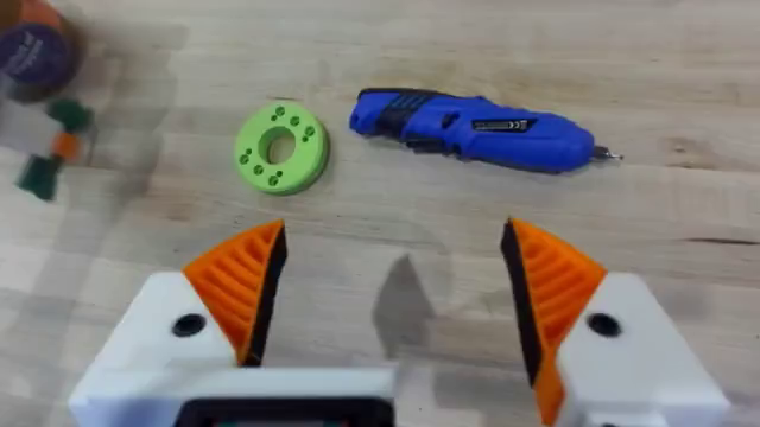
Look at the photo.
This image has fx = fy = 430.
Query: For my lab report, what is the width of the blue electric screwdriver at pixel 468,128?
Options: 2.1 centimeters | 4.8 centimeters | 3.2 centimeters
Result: 4.8 centimeters
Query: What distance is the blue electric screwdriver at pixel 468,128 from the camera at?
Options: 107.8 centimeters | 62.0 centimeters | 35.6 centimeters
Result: 35.6 centimeters
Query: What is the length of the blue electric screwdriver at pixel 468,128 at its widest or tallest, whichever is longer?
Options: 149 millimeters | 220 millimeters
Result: 220 millimeters
